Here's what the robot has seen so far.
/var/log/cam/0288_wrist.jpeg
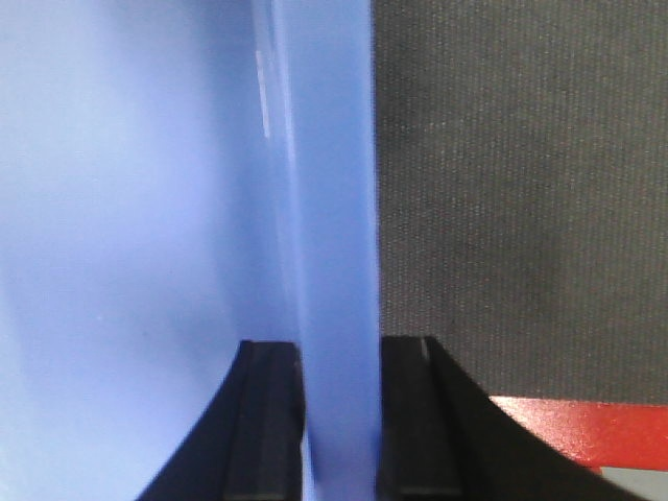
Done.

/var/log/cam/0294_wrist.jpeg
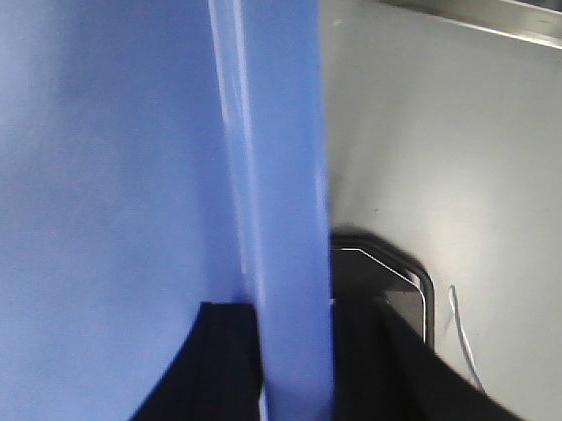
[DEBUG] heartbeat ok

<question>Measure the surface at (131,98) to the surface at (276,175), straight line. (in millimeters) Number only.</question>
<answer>54</answer>
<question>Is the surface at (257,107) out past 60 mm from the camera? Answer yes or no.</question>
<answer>yes</answer>
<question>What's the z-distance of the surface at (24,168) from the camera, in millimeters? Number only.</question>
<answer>133</answer>
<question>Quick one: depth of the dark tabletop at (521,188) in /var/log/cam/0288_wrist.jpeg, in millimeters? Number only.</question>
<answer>203</answer>
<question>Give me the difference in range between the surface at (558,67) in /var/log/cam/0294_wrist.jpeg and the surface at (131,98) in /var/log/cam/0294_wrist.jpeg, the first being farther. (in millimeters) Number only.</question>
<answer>919</answer>
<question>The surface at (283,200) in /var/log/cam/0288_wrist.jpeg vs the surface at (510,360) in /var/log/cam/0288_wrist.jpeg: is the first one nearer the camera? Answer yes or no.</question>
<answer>yes</answer>
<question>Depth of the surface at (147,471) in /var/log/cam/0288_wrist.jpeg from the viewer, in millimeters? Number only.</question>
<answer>162</answer>
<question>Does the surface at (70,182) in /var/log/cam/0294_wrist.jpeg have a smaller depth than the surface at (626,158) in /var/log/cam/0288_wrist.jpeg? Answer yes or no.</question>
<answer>yes</answer>
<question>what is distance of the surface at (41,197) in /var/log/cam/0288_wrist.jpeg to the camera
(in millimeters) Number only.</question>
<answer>150</answer>
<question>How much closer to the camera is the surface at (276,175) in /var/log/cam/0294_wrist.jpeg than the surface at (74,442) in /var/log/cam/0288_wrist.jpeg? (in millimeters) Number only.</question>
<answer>75</answer>
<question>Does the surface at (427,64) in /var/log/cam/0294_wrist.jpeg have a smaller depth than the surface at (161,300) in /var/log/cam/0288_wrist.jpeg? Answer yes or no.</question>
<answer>no</answer>
